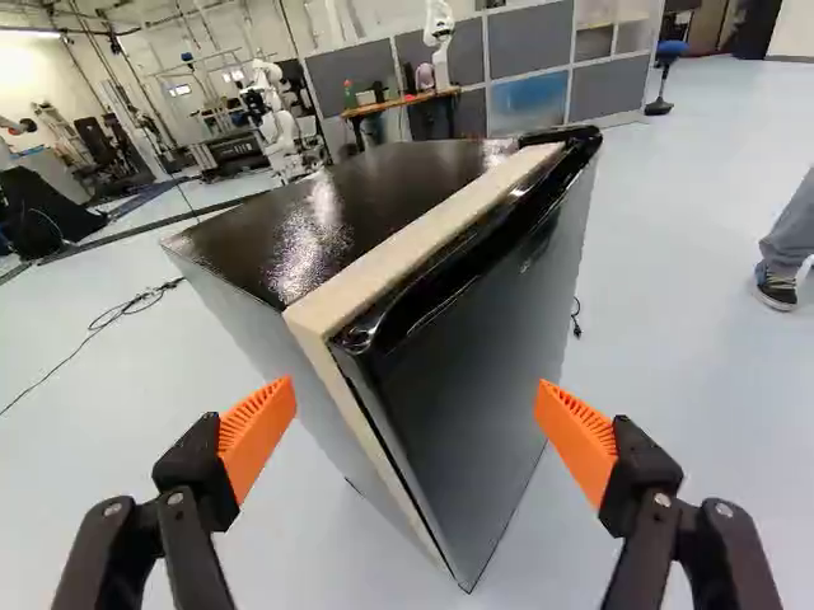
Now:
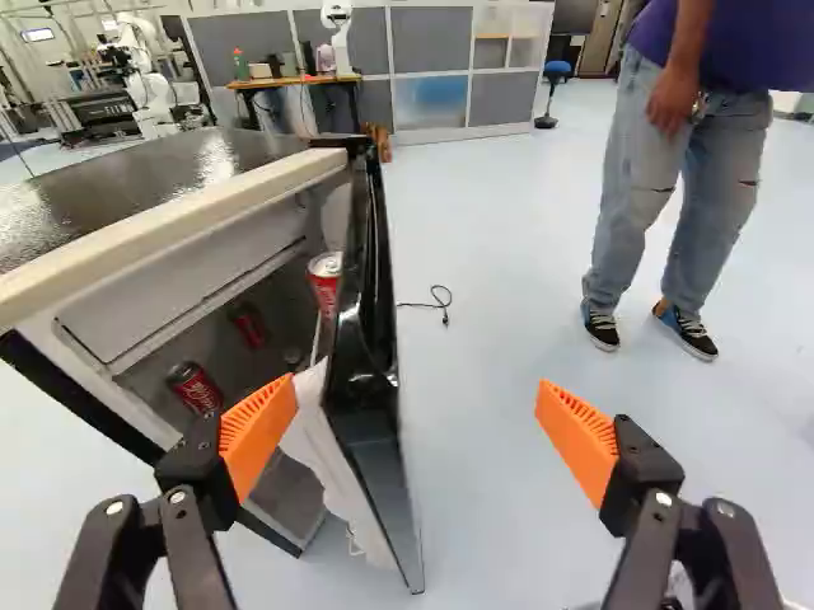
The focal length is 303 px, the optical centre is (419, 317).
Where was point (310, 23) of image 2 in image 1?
[413, 44]
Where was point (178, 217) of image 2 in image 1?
[463, 222]
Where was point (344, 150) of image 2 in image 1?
[562, 143]
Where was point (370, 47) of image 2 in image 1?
[467, 58]
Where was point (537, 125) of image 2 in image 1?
[648, 112]
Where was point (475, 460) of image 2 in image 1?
hidden
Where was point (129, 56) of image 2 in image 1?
[263, 97]
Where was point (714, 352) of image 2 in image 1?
out of view
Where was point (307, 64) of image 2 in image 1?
[407, 85]
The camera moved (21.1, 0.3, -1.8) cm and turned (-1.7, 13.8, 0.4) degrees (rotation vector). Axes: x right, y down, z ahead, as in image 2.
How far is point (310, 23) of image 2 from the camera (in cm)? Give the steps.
In image 1: (413, 44)
Lens distortion: small
With the camera's turn undone = (413, 44) rotated by (1.7, -13.8, -0.4) degrees = (335, 17)
Disparity in x = 335 − 310 = 25 px
Pixels from centre = 335 − 419 = -84 px
Depth = (focal length × move right − pixels from centre × move ahead) ÷ disparity = (303 × 21.1 − (-84) × (-1.8)) ÷ 25 = (6393.3 − 151.2) ÷ 25 = 6242.1 ÷ 25 = 249.7 cm
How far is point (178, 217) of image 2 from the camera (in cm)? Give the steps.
In image 1: (463, 222)
Lens distortion: small
With the camera's turn undone = (463, 222) rotated by (1.7, -13.8, -0.4) degrees = (389, 213)
Disparity in x = 389 − 178 = 211 px
Pixels from centre = 389 − 419 = -30 px
Depth = (focal length × move right − pixels from centre × move ahead) ÷ disparity = (303 × 21.1 − (-30) × (-1.8)) ÷ 211 = (6393.3 − 54) ÷ 211 = 6339.3 ÷ 211 = 30.0 cm
